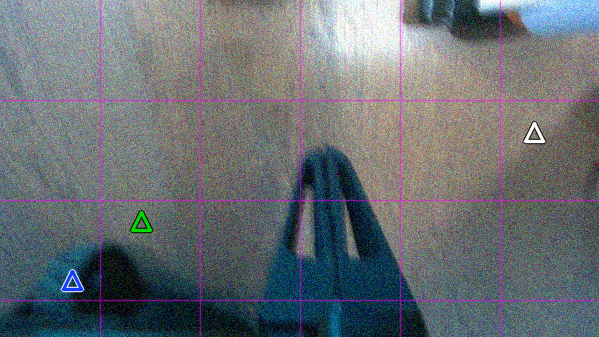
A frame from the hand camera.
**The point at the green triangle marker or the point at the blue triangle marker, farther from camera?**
the point at the green triangle marker

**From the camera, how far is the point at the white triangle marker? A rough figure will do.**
about 43 centimeters

